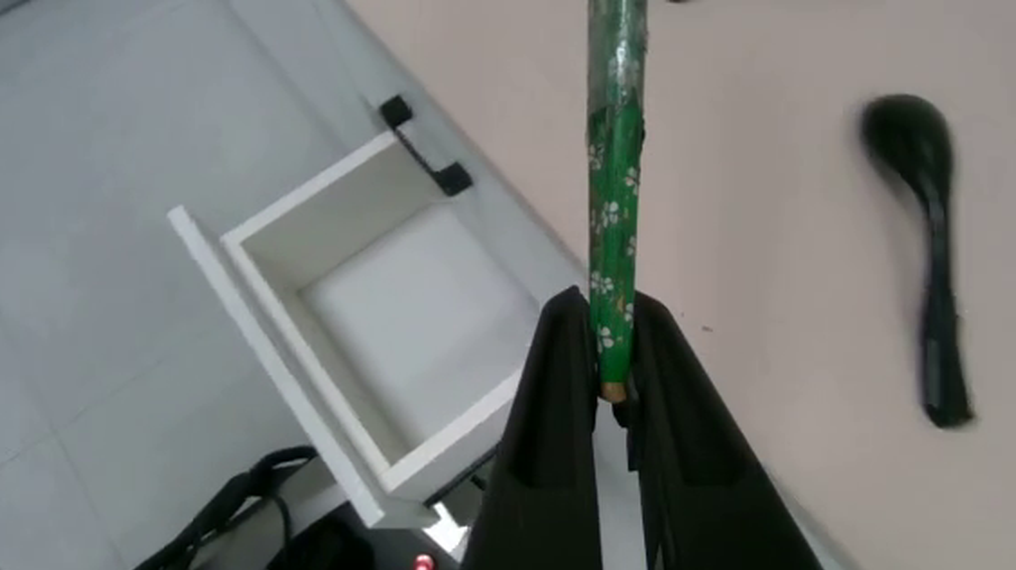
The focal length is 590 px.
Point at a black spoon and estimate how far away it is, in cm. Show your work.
Pixel: (903, 123)
Opposite edges: (896, 96), (971, 419)
Apparent span = √((971 - 896)² + (419 - 96)²) = 332 px
True span ≈ 15.9 cm
Distance = focal length × true span / apparent span = 590 × 15.9 / 332 = 28.3 cm
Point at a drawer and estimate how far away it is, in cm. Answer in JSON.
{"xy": [385, 280], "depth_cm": 73.4}
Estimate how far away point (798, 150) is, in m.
0.30
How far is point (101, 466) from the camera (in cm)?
107.9
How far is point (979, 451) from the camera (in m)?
0.25
